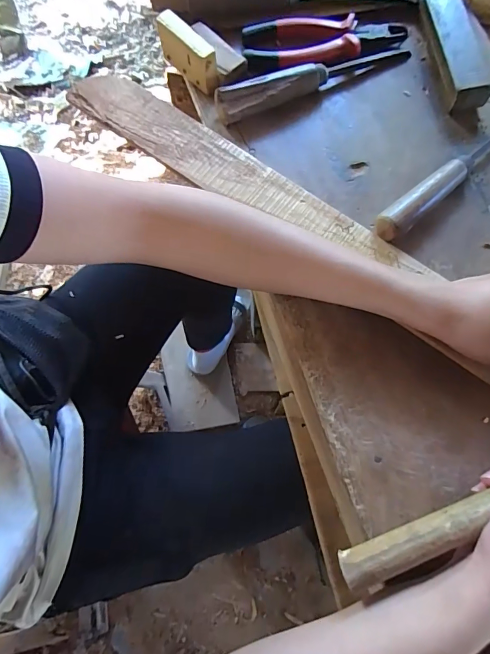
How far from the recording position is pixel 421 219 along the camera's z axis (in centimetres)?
37.3

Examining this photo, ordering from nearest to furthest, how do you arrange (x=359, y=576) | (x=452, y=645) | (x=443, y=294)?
(x=452, y=645)
(x=359, y=576)
(x=443, y=294)

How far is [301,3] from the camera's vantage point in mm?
462

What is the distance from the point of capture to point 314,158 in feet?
1.37

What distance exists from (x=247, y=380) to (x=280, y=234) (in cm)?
79.1

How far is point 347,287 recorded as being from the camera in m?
0.32

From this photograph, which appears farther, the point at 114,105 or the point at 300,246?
the point at 114,105

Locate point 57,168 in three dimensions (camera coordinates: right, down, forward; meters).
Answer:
(-0.142, -0.120, 0.300)

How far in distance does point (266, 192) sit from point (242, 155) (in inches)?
2.02

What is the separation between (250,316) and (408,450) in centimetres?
81.9

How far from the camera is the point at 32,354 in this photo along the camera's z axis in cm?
46.0

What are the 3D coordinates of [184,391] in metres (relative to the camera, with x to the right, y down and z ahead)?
(-0.162, 0.176, 1.044)

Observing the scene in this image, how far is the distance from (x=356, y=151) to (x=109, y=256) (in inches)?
11.09

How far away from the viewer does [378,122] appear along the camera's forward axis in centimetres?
42.7

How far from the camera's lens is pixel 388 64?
0.45m

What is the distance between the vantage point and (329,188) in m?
0.41

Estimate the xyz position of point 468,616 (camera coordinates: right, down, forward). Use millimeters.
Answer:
(143, 185, 237)

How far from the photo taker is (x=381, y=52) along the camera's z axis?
0.45 meters

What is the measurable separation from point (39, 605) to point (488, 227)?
0.64 meters

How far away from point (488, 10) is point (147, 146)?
1.488ft

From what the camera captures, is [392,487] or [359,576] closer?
[359,576]

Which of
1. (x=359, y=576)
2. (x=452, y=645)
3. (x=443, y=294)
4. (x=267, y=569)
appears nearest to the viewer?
(x=452, y=645)

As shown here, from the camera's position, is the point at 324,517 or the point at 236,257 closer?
the point at 236,257
